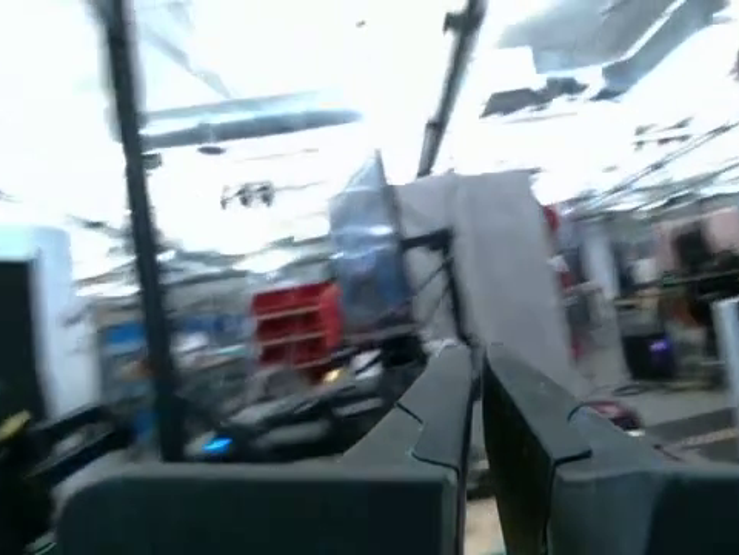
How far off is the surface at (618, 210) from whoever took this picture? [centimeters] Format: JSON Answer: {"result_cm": 433.5}
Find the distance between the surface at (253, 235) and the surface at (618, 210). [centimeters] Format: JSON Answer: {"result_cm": 320.6}
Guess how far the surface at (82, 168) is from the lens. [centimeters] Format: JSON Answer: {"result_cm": 349.5}
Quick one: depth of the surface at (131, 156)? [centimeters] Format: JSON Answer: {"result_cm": 85.3}
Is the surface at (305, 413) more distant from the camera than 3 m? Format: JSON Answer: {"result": false}
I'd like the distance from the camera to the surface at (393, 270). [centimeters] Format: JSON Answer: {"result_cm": 109.2}
